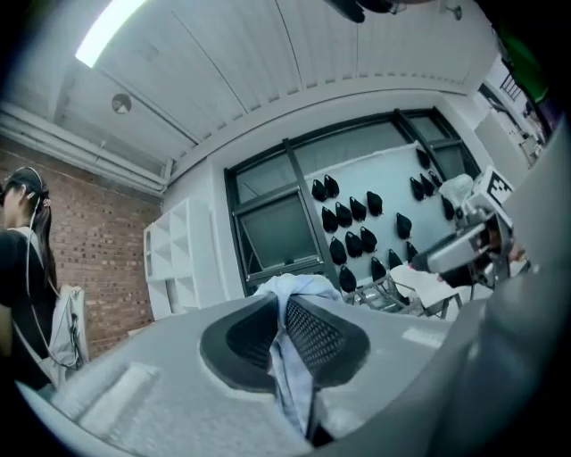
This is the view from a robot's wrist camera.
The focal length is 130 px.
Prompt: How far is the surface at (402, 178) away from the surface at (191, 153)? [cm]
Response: 274.1

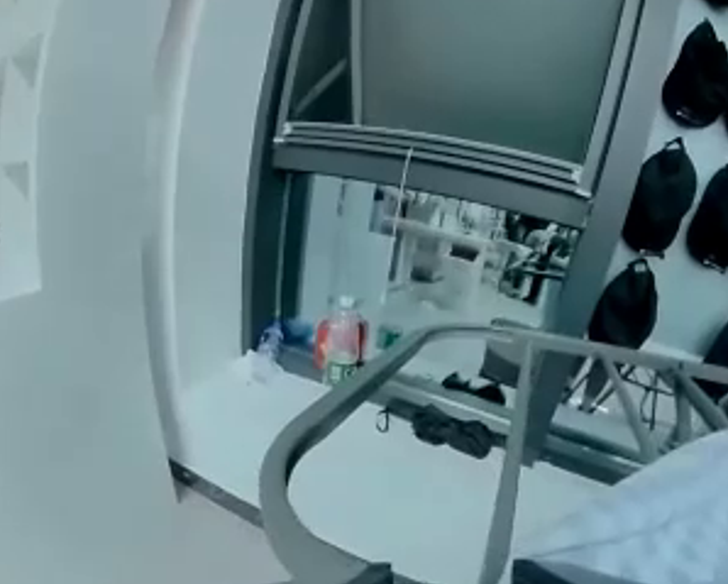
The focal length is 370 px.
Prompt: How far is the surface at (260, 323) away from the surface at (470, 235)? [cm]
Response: 73.5

